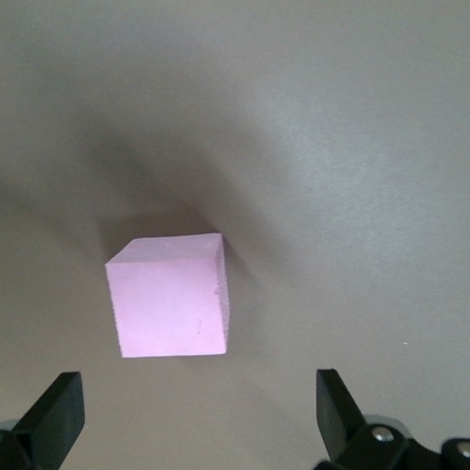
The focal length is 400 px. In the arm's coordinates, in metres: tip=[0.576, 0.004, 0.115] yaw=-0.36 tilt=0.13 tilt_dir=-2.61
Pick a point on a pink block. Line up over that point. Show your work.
Pink block: at (168, 280)
Where the gripper would land: (215, 311)
Gap right in the picture ~ -0.026 m
Gap up in the picture ~ 0.019 m
Picture right, in the arm's axes = (cos(yaw), sin(yaw)) = (cos(-0.36), sin(-0.36)) = (0.936, -0.352)
Picture up, in the arm's axes = (-sin(yaw), cos(yaw)) = (0.352, 0.936)
Move = gap right * picture right + gap up * picture up = -0.026 * (0.936, -0.352) + 0.019 * (0.352, 0.936) = (-0.018, 0.027) m
Target = tip + move = (0.576, 0.004) + (-0.018, 0.027) = (0.558, 0.031) m
Distance to move = sqrt((-0.018)**2 + 0.027**2) = 0.032 m
Lined up already (within 0.02 m)? 0.032 >= 0.02, so no
